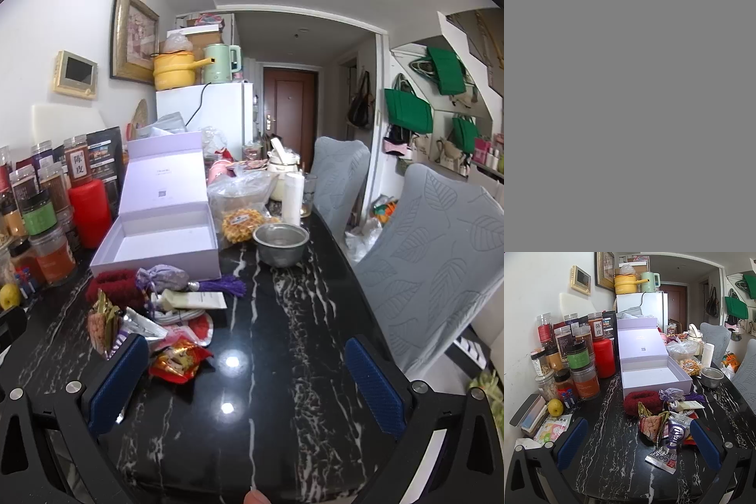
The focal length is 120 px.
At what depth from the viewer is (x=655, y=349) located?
55.5cm

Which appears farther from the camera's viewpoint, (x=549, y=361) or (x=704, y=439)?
(x=549, y=361)

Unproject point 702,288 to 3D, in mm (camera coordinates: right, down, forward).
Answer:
(1820, -2384, 2182)

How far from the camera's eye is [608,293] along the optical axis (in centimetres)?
101.7

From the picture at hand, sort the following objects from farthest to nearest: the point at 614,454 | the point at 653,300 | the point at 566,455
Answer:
1. the point at 653,300
2. the point at 614,454
3. the point at 566,455

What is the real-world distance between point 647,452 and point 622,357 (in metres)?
0.40

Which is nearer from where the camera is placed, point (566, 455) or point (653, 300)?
point (566, 455)

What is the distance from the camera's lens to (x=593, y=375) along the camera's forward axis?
379 millimetres

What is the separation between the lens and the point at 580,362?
1.142 ft

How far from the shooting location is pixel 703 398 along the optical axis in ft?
1.13

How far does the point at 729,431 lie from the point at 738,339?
220.7 centimetres

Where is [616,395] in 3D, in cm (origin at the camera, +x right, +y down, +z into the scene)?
(-4.5, 6.0, 41.3)

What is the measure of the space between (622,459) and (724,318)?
225.6 centimetres

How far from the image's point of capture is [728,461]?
4.0 centimetres

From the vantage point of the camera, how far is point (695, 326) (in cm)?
297.4

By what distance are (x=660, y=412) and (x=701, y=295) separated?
3468mm

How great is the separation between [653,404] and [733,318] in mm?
2136

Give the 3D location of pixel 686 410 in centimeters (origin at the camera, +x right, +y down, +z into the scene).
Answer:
(15.0, 8.6, 29.6)

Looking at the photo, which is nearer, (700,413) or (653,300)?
(700,413)

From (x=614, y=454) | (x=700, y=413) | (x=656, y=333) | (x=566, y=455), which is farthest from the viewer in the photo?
(x=656, y=333)

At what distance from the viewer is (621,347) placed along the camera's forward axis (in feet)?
1.85

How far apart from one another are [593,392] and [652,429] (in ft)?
0.78

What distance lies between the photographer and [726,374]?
145.6cm
